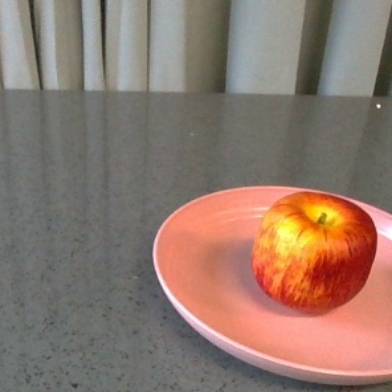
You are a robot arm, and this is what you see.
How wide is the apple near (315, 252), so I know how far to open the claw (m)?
Somewhere near 0.067 m.
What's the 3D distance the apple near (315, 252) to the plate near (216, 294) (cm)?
Approximately 7.7 cm.
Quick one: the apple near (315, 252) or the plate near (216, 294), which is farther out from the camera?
That would be the plate.
